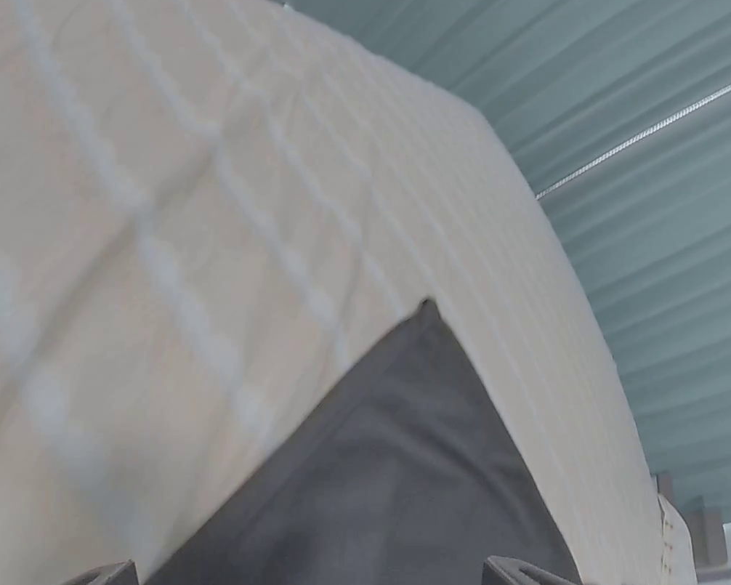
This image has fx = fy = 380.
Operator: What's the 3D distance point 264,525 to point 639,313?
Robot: About 1614 mm apart.
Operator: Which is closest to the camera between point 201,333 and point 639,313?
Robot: Point 201,333 is nearer the lens.
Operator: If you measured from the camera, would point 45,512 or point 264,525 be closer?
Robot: Point 45,512, by the look of it.
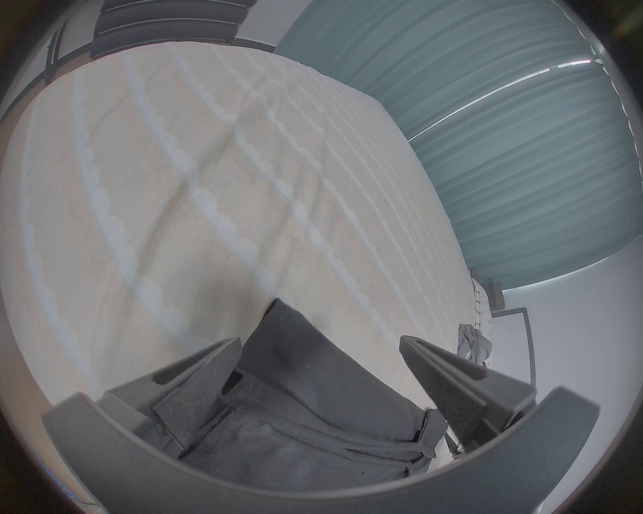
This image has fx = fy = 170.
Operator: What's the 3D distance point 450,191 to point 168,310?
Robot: About 1656 mm apart.
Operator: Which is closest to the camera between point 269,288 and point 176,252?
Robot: Point 176,252 is nearer the lens.
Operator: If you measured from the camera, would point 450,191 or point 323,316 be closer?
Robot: Point 323,316, by the look of it.
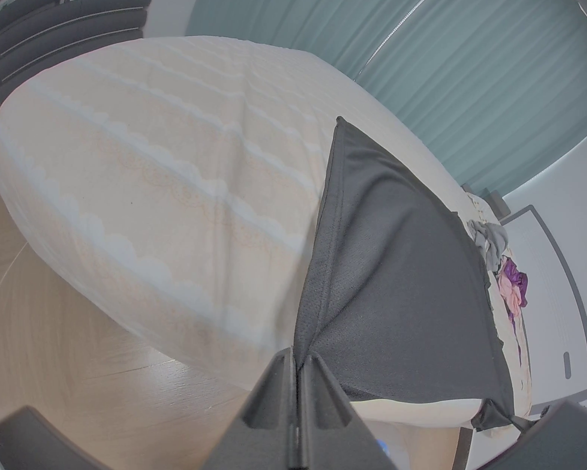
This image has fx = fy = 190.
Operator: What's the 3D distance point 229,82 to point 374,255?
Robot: About 318 mm apart.
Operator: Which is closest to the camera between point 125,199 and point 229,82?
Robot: Point 125,199 is nearer the lens.
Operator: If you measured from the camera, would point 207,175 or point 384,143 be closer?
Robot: Point 207,175, by the look of it.
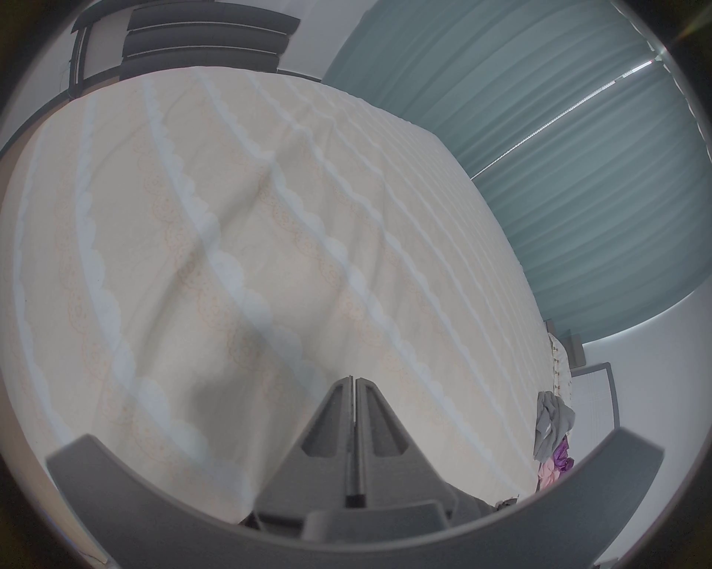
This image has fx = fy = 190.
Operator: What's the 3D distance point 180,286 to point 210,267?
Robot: About 21 mm apart.
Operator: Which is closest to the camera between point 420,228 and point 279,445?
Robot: Point 279,445 is nearer the lens.
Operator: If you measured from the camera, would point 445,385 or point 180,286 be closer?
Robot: Point 180,286, by the look of it.
